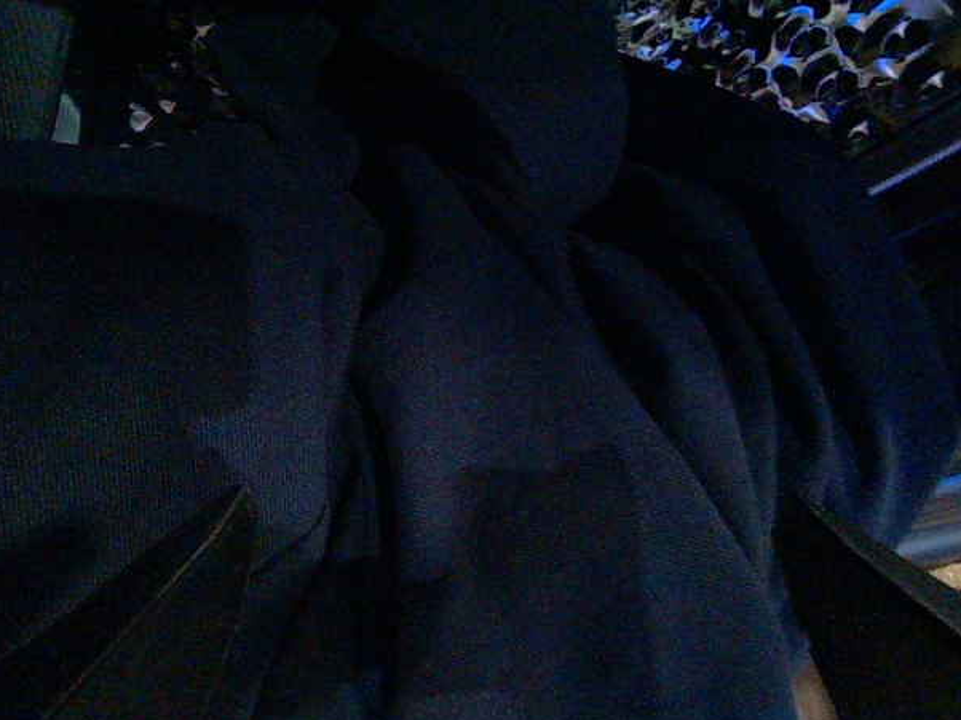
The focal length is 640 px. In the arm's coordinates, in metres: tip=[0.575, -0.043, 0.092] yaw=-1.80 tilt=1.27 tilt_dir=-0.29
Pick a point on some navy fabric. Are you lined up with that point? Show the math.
Navy fabric: pixel (500, 481)
Where the gripper would land if it went straight down: (471, 593)
Gap right in the image ≈ 0.005 m
Gap up in the image ≈ 0.022 m
Image right, in the arm's axes = (cos(yaw), sin(yaw)) = (cos(-1.80), sin(-1.80)) = (-0.227, -0.974)
Image up, in the arm's axes = (-sin(yaw), cos(yaw)) = (0.974, -0.227)
Move = gap right × image right + gap up × image up = 0.005 × (-0.227, -0.974) + 0.022 × (0.974, -0.227) = (0.020, -0.010) m
Goal = tip + move = (0.575, -0.043) + (0.020, -0.010) = (0.595, -0.053) m
Length of the move = √(0.020² + (-0.010)²) = 0.022 m
Lined up (within 0.02 m)? 0.022 ≥ 0.02, so no
